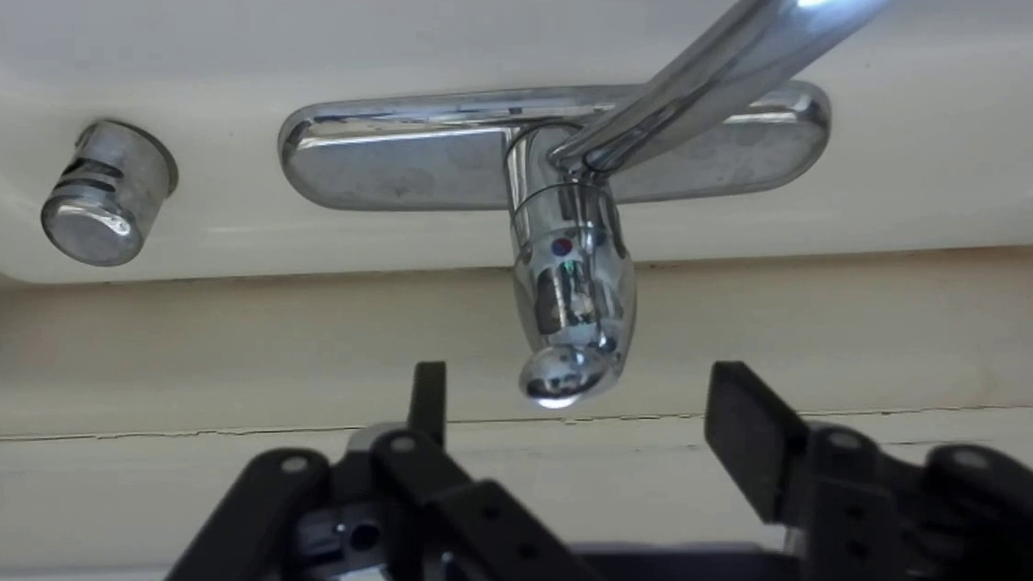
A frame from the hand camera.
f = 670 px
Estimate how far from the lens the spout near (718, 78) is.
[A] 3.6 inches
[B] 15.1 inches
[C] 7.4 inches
[C] 7.4 inches
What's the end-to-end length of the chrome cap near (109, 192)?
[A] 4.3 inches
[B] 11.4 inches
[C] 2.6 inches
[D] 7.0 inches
[C] 2.6 inches
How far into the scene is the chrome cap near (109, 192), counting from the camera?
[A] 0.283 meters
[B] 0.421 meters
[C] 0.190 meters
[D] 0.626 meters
[A] 0.283 meters
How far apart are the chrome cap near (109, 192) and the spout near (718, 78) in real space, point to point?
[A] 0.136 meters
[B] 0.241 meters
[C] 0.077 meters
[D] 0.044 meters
[B] 0.241 meters
